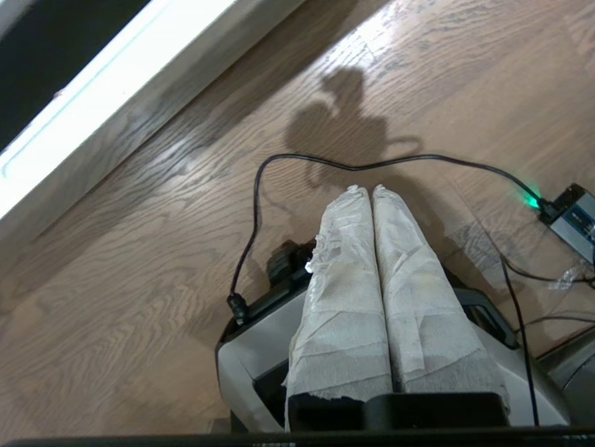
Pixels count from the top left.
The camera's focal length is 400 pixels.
| the spot at (90,397) z distance from camera | 114.1 cm |
| the spot at (332,113) depth (from camera) | 74.3 cm |
| range the spot at (272,143) to the spot at (480,102) | 39.9 cm |
| the spot at (480,102) distance from viewpoint | 71.1 cm |
| camera range to the spot at (186,125) | 77.9 cm |
| camera-to-spot at (272,143) distance | 78.0 cm |
| depth of the spot at (362,126) | 74.8 cm |
| the spot at (152,354) camera range | 104.9 cm |
